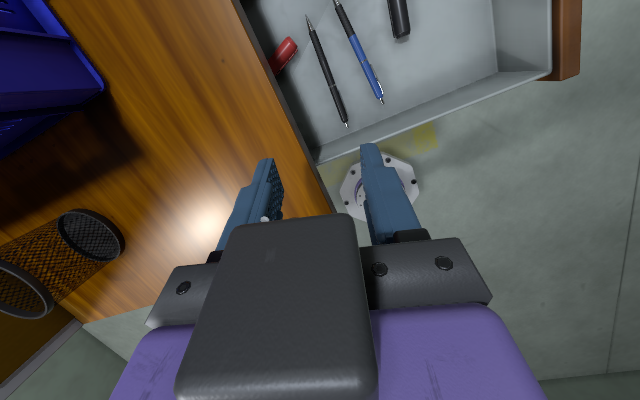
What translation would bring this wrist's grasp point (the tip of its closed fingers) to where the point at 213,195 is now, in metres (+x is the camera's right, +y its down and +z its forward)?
(-0.124, 0.016, 0.116)

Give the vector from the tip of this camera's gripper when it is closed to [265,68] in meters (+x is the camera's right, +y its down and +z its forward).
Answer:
(-0.049, -0.098, 0.055)

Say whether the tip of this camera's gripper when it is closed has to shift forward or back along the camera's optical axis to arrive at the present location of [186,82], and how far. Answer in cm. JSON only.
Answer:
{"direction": "forward", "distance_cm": 6.1}

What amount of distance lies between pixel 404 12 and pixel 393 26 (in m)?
0.016

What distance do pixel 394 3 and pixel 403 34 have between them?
0.104 feet

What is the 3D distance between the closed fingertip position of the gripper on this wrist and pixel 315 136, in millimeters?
205

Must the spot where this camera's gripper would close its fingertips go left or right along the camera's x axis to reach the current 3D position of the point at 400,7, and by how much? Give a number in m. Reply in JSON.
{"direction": "right", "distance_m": 0.089}

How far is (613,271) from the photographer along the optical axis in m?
1.278

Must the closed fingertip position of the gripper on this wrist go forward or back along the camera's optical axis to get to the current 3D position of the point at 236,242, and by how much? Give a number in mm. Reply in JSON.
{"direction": "back", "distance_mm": 102}

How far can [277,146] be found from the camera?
0.239 metres

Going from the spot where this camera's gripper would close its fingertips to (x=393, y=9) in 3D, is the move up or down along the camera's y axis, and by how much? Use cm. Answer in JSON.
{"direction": "up", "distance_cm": 19.2}

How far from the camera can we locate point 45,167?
0.902 feet

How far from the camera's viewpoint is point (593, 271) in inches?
50.75

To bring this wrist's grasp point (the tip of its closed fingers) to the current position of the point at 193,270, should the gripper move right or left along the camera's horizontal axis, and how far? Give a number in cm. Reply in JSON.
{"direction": "left", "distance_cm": 4.2}

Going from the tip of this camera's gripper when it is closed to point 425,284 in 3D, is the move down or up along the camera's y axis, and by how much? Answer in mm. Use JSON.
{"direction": "down", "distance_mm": 43}

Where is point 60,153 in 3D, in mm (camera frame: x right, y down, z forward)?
(-294, -53, 265)

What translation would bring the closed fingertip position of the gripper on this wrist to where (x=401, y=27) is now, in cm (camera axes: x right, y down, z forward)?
(9.3, -17.5, 10.8)

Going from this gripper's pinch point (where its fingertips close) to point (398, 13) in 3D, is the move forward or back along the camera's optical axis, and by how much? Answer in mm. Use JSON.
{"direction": "forward", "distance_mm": 103}

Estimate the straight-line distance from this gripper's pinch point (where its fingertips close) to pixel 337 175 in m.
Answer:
1.008

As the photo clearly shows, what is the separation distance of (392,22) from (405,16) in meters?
0.014
